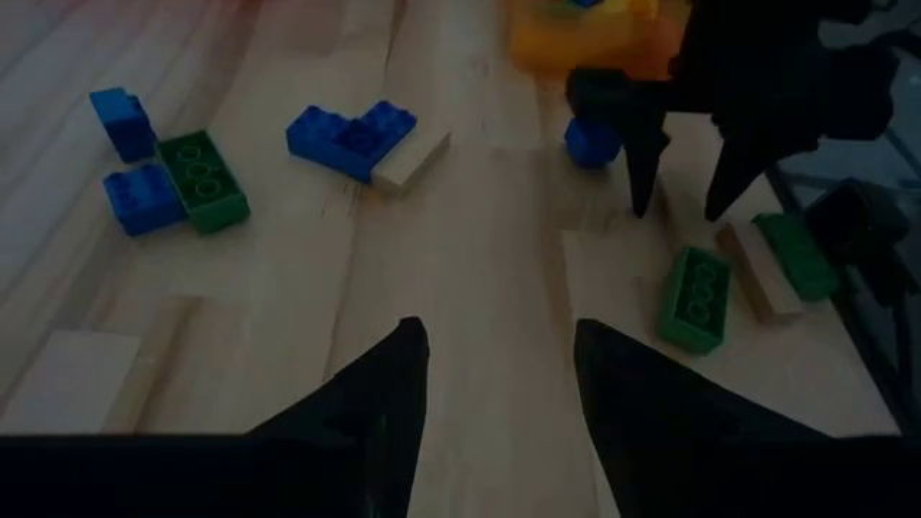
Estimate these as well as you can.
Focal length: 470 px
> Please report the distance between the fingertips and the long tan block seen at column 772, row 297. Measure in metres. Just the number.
0.270
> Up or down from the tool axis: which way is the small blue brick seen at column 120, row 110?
up
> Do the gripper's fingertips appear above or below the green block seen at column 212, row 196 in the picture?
below
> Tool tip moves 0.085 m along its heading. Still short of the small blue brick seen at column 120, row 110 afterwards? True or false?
true
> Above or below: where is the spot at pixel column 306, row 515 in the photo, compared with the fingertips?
below
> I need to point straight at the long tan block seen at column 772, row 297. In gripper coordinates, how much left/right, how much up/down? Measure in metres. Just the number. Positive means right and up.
0.190, -0.068
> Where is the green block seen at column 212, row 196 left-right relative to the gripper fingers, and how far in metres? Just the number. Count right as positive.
-0.154
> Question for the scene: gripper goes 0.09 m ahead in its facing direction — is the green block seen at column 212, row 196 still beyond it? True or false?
true
